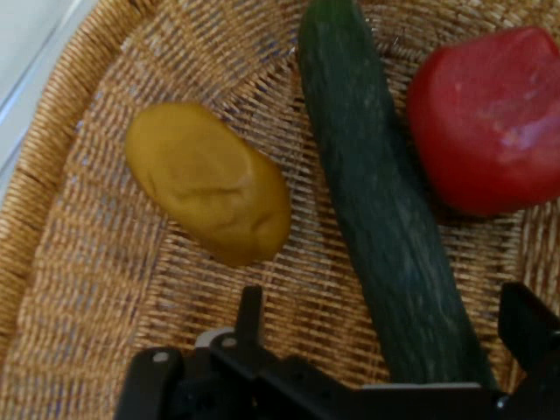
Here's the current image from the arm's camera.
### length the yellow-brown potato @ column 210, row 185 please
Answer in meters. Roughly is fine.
0.09 m.

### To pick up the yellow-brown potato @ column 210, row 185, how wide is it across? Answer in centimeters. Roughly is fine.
5 cm.

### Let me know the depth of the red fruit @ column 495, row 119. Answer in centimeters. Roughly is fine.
20 cm.

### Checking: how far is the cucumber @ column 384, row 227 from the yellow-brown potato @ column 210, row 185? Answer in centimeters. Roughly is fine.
8 cm.

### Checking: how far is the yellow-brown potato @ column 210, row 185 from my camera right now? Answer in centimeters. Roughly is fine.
23 cm.

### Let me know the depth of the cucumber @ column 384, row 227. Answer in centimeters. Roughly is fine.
22 cm.

